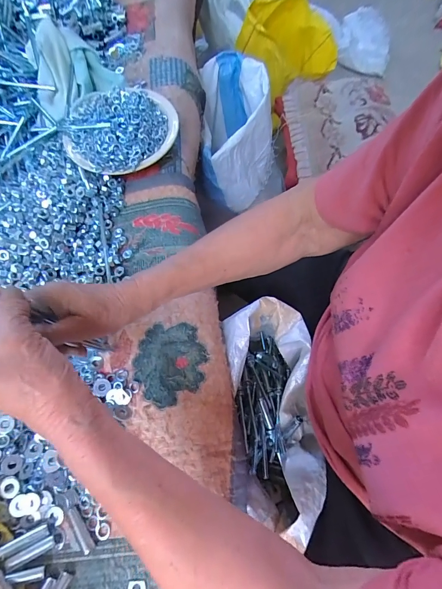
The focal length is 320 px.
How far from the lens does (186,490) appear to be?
234mm

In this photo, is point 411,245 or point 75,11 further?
point 75,11

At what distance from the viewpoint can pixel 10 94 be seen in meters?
0.514

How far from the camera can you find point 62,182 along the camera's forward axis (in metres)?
0.460

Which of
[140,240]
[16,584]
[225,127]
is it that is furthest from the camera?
[225,127]

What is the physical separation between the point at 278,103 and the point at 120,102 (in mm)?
580

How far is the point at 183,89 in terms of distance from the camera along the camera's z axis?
1.997ft

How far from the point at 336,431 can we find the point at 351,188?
0.262 meters

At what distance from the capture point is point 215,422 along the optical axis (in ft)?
1.193

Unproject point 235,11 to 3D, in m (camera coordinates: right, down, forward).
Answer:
(0.048, -0.937, 1.074)

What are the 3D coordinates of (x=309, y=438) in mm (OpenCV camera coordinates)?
(130, 211, 475)

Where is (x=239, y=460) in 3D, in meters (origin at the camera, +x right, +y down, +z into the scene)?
(0.021, 0.196, 0.381)

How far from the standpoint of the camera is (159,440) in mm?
341

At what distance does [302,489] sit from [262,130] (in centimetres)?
67.2

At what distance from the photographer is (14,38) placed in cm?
57.1

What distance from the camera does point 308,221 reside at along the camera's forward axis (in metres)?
0.365

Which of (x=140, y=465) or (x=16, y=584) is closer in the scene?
(x=140, y=465)

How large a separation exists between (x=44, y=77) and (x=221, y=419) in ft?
1.920

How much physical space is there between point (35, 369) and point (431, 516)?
0.835 ft

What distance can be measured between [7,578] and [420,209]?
0.459 m

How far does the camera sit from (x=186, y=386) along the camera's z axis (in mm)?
370

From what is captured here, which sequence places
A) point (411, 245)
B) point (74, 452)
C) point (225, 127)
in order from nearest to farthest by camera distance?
point (74, 452) < point (411, 245) < point (225, 127)

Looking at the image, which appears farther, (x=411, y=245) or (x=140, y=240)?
(x=140, y=240)
